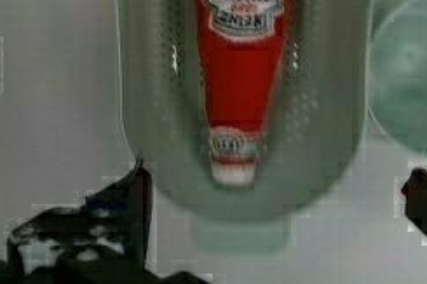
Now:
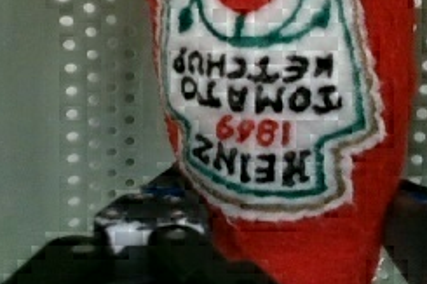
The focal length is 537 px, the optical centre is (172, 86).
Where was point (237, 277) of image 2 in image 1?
on the gripper
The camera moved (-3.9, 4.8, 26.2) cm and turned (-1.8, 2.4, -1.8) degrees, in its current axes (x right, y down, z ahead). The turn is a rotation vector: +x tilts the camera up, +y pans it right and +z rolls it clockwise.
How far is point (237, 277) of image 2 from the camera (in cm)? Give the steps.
Same point in image 1: it moves with the camera, so can't triangulate
Depth ≈ 8.7 cm
